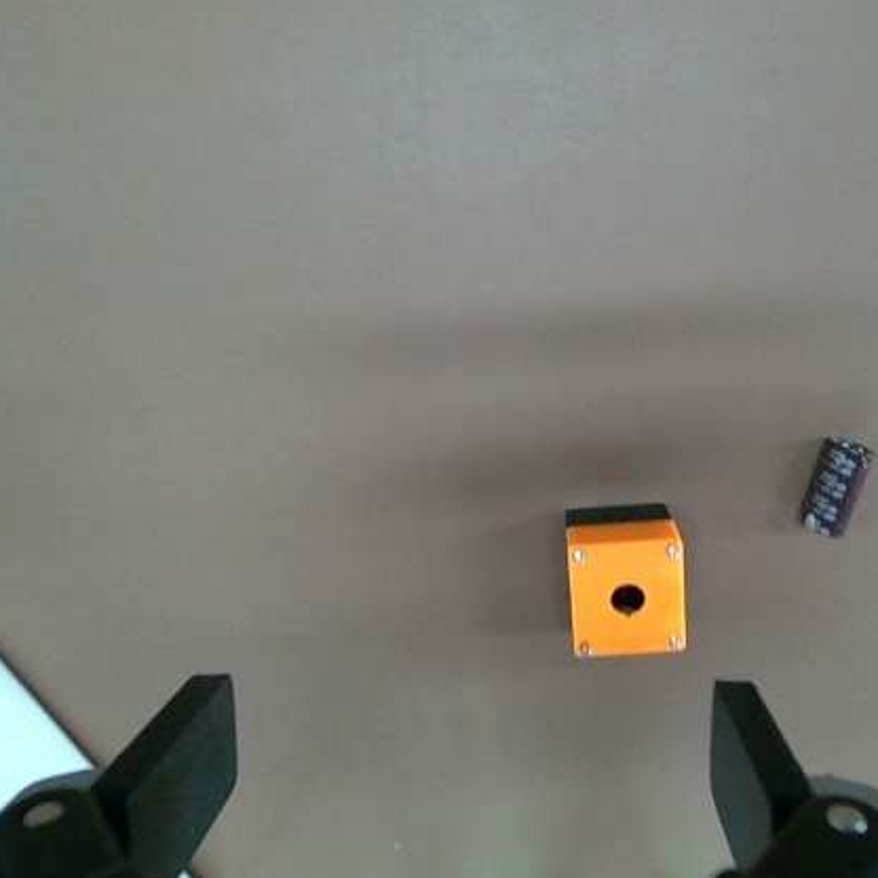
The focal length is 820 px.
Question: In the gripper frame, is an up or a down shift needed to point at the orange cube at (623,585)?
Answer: down

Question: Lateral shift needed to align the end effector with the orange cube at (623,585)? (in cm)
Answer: 7.0 centimeters to the right

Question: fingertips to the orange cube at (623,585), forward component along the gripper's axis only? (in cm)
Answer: 34.2 centimeters

